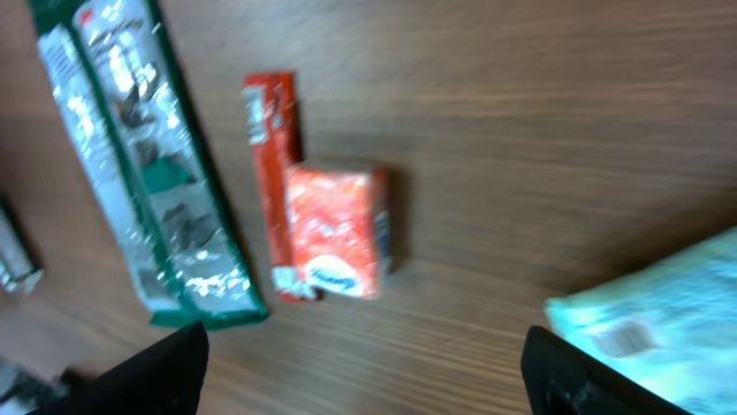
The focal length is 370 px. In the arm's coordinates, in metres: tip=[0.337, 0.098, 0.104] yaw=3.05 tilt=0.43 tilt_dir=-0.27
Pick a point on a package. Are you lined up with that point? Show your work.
Package: at (121, 98)
Where the gripper would land: (457, 203)
Gap right in the image ≈ -0.235 m
Gap up in the image ≈ 0.046 m
Image right, in the arm's axes = (cos(yaw), sin(yaw)) = (cos(3.05), sin(3.05)) = (-0.996, 0.091)
Image up, in the arm's axes = (-sin(yaw), cos(yaw)) = (-0.091, -0.996)
Move = gap right × image right + gap up × image up = -0.235 × (-0.996, 0.091) + 0.046 × (-0.091, -0.996) = (0.230, -0.067) m
Goal = tip + move = (0.337, 0.098) + (0.230, -0.067) = (0.567, 0.031) m
Length of the move = √(0.230² + (-0.067)²) = 0.240 m
Lined up (within 0.02 m)? 0.240 ≥ 0.02, so no
